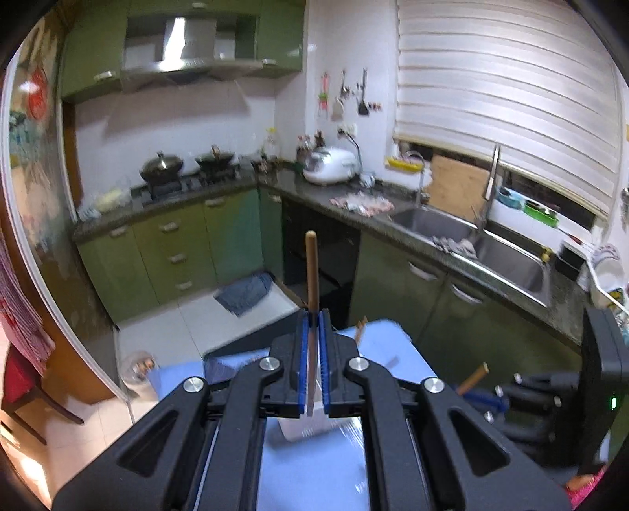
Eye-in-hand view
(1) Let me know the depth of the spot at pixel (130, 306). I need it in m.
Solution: Maybe 1.290 metres.
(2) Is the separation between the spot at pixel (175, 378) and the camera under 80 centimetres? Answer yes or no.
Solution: Yes.
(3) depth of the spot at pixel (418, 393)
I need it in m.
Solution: It's roughly 0.066 metres from the lens.
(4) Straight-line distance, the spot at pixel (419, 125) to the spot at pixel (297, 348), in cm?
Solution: Estimated: 151.6 centimetres.
